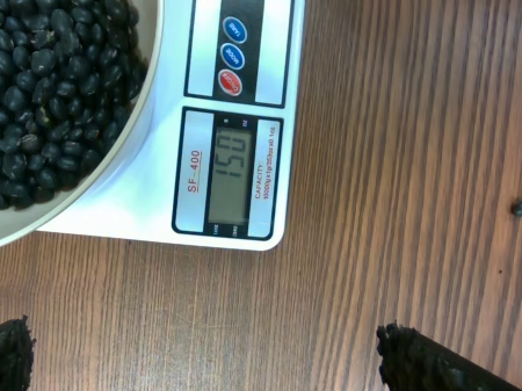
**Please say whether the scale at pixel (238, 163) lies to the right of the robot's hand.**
yep

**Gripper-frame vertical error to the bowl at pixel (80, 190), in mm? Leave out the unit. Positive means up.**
25

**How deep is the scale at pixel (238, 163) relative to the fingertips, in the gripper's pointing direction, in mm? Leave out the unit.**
124

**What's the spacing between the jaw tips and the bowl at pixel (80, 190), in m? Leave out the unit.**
0.064

